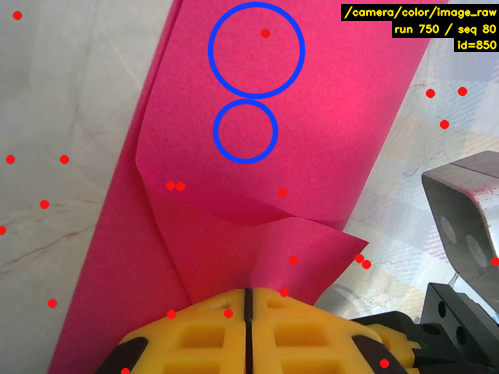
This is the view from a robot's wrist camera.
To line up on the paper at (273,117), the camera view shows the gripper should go up.
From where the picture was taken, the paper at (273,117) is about 3.0 inches away.
